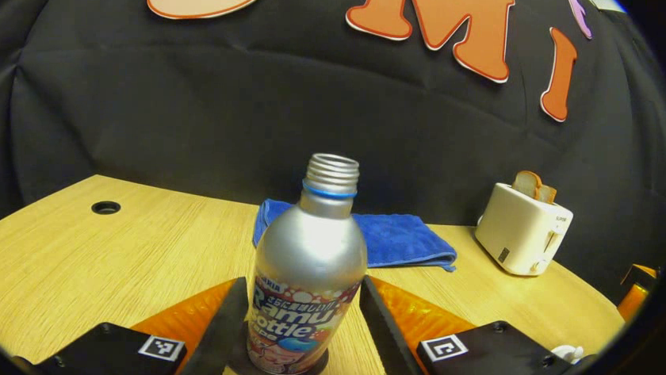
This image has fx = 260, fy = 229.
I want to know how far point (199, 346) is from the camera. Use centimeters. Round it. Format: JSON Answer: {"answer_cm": 7}
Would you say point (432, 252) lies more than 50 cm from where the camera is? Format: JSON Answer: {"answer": false}
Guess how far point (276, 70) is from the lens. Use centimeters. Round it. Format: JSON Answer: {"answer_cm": 33}
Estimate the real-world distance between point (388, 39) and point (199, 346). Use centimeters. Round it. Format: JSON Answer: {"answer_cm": 46}
